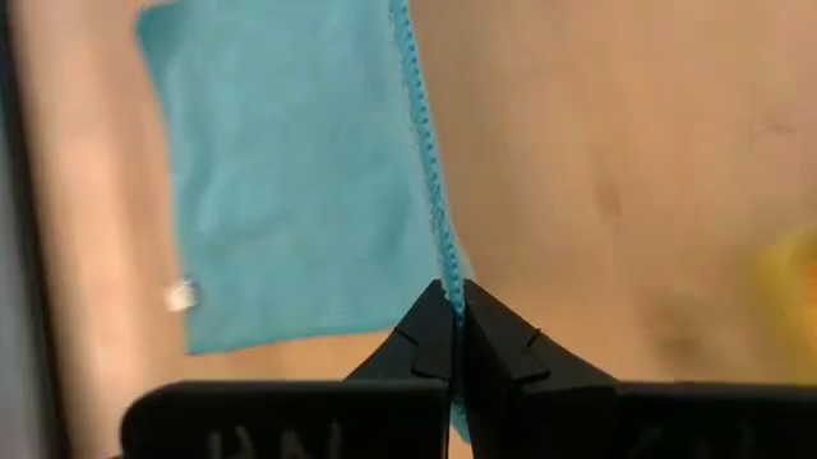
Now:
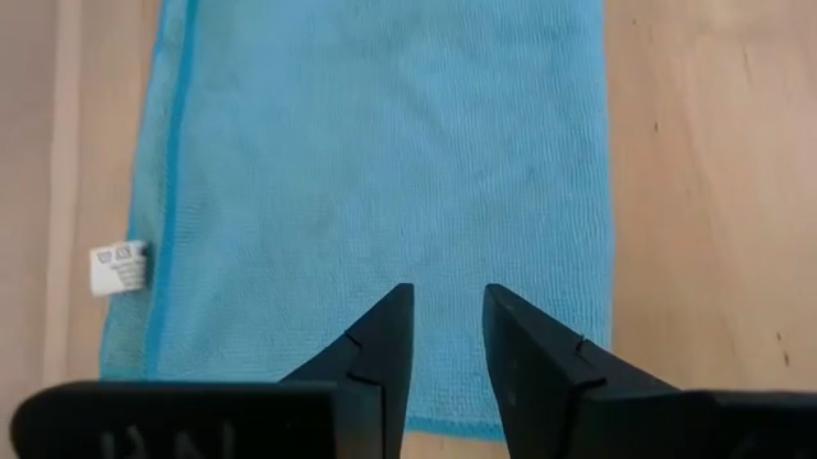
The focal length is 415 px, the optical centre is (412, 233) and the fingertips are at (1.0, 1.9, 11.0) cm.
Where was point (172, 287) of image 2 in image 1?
[213, 301]
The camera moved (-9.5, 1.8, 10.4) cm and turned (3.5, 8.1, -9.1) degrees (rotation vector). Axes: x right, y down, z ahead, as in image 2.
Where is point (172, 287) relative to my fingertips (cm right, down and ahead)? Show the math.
In image 1: (213, 301)
Lens distortion: small
With the camera's turn undone = (213, 301) rotated by (-3.5, -8.1, 9.1) degrees = (121, 294)
Disparity in x = 121 − 172 = -51 px
Pixels from centre = 121 − 412 = -291 px
Depth = (focal length × move right − pixels from centre × move ahead) / disparity = (415 × (-9.5) − (-291) × 10.4) / (-51) = (-3942.5 − (-3026.4)) / (-51) = -916.1 / (-51) = 18.0 cm
Right of the camera = (x − centre x) × depth / focal length = (172 − 412) × 18.0 / 415 = -10.4 cm
Down from the camera = (y − centre y) × depth / focal length = (287 − 233) × 18.0 / 415 = 2.3 cm
From the fingertips = (right, down, depth) − fingertips = (-10.4, 2.3, 18.0) − (1.0, 1.9, 11.0) = (-11.4, 0.4, 7.0) cm
If I closed now, would that point be between the fingertips? no
